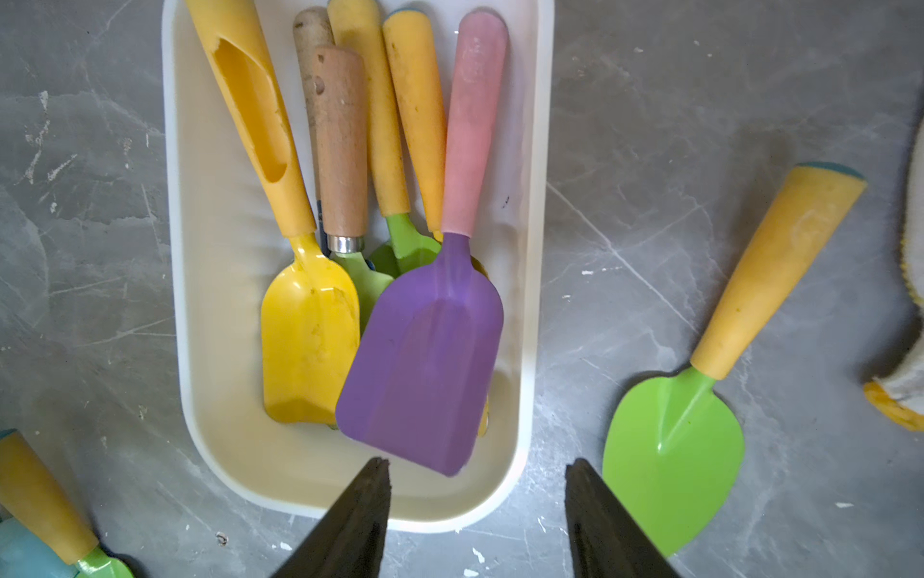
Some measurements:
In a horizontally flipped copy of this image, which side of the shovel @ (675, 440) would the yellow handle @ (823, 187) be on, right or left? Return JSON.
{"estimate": "left"}
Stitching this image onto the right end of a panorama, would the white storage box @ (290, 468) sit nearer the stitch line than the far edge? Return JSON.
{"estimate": "yes"}
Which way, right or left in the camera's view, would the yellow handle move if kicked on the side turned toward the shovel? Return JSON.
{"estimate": "right"}
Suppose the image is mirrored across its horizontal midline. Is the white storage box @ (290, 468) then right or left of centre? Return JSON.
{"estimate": "left"}
